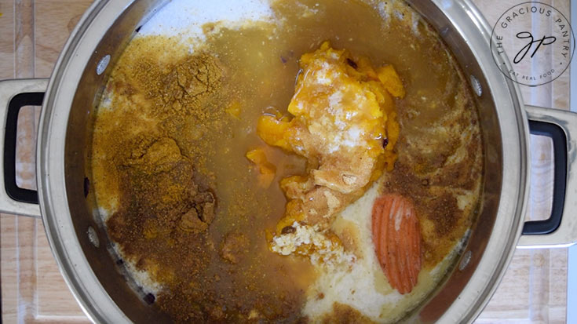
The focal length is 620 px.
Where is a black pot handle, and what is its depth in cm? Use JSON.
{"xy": [557, 178], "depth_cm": 37.3}
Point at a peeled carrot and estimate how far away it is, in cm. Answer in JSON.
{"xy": [397, 240], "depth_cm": 42.1}
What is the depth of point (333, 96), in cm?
39.6
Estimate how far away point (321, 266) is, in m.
0.421
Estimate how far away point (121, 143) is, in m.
0.417
